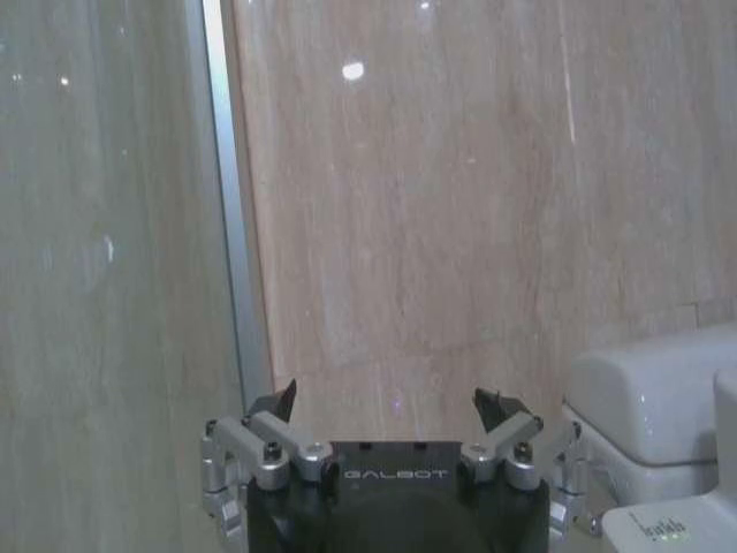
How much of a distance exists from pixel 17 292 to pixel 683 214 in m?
0.887

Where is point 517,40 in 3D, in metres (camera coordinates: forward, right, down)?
(0.494, 0.193, -0.246)

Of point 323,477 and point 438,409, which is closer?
point 323,477

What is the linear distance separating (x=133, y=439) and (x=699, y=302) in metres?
0.764

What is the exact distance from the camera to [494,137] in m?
0.493

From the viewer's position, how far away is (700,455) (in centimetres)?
31.2

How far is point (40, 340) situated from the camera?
0.488 meters

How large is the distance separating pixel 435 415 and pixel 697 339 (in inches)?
11.20

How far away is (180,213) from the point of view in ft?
1.598

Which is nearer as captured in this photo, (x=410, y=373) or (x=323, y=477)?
(x=323, y=477)

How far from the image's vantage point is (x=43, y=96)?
487 millimetres

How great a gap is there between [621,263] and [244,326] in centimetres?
49.6

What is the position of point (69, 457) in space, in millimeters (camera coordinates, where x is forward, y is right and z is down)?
(488, -409, 174)

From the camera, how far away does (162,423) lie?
0.488 m

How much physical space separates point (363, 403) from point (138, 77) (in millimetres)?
445

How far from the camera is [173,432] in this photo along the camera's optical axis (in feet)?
1.597

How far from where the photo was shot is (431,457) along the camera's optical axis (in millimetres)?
129

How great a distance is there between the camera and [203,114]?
0.483m

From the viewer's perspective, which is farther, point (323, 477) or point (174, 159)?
point (174, 159)

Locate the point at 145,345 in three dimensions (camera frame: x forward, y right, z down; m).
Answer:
(0.490, -0.307, 0.061)

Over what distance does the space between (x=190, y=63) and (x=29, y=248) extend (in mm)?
284
